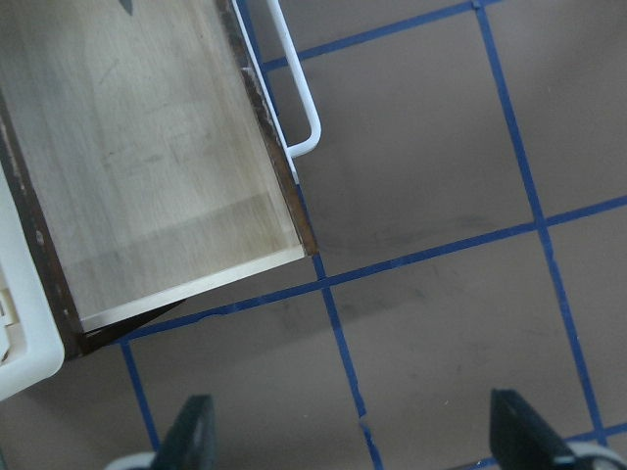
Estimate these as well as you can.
- What's the distance from my viewpoint to the spot at pixel [0, 302] (mm)? Digits only.
= 274
- Report the depth value at the spot at pixel [250, 350]. (in mm) Digits only.
= 508
- Say the depth of the spot at pixel [193, 441]. (in mm) Digits only.
= 121
